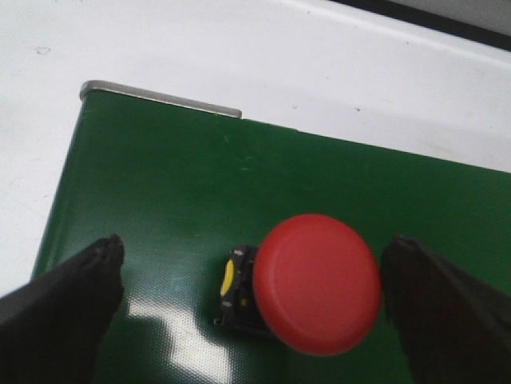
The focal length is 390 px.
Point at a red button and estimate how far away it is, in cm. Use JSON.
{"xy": [318, 287], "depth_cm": 10.7}
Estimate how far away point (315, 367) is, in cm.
17.3
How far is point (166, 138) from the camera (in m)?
0.193
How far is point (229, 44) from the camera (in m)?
0.311
